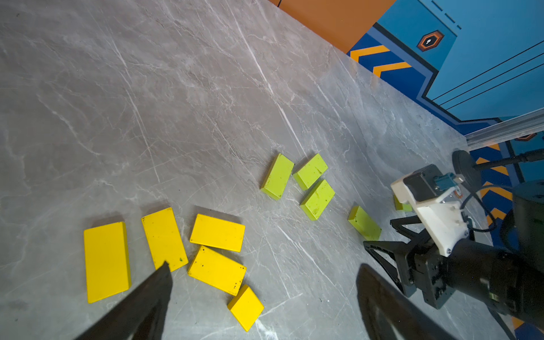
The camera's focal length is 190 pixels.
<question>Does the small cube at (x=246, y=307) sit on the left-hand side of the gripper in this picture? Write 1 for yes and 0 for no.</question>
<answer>1</answer>
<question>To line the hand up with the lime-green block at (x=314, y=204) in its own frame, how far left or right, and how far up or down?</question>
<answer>7.5 centimetres right and 9.2 centimetres down</answer>
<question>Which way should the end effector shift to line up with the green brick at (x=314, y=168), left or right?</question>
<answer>Right</answer>
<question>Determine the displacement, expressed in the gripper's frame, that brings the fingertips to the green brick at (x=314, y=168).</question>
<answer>8.0 centimetres right, 5.4 centimetres down and 21.5 centimetres forward</answer>
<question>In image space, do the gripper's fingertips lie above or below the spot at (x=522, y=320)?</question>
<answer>Above</answer>
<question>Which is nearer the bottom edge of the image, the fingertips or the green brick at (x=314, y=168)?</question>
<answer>The fingertips</answer>
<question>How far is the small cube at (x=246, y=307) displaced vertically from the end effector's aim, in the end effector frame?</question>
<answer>14.0 centimetres down</answer>
